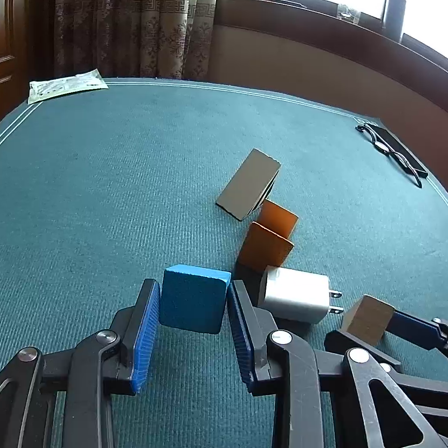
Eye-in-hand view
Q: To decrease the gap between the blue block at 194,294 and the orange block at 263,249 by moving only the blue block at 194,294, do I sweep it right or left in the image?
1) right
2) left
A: 1) right
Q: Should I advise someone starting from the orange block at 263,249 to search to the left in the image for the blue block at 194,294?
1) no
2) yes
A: 2) yes
